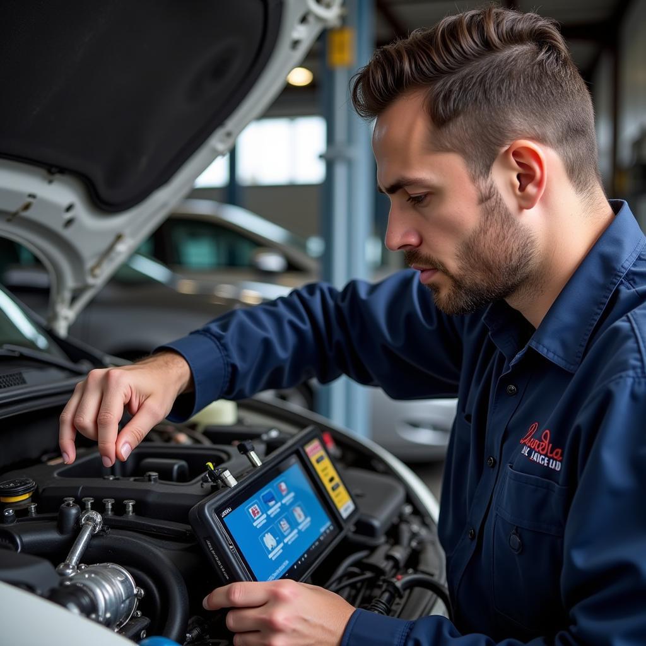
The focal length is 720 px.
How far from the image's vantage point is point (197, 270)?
16.9ft

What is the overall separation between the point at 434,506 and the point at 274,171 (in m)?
13.5

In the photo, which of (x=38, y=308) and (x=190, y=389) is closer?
(x=190, y=389)

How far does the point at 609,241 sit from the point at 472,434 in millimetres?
406

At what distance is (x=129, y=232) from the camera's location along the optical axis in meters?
1.97

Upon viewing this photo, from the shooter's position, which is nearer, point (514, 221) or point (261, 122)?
point (514, 221)

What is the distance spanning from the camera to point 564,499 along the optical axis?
98cm

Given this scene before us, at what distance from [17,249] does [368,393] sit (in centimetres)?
250

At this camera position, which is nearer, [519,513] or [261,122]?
[519,513]

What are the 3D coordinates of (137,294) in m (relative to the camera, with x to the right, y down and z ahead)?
(-1.04, -0.16, 4.02)

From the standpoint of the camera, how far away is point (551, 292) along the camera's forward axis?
1122mm

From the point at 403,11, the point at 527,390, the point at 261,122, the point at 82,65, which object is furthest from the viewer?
the point at 261,122

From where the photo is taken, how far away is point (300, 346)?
1.56 metres

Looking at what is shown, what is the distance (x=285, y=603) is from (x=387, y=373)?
71 centimetres

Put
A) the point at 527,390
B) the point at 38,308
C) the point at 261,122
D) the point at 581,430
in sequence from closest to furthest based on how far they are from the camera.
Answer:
the point at 581,430
the point at 527,390
the point at 38,308
the point at 261,122

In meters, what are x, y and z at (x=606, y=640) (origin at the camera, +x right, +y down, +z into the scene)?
(0.32, 0.36, 0.81)

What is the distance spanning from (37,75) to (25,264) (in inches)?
134

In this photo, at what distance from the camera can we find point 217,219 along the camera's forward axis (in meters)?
4.99

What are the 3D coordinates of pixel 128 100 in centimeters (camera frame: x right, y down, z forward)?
(-41, -47, 151)

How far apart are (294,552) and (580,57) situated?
12628 millimetres

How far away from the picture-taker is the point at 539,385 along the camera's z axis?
1.11 meters

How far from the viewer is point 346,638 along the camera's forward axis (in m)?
0.95

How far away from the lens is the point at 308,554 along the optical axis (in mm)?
1234
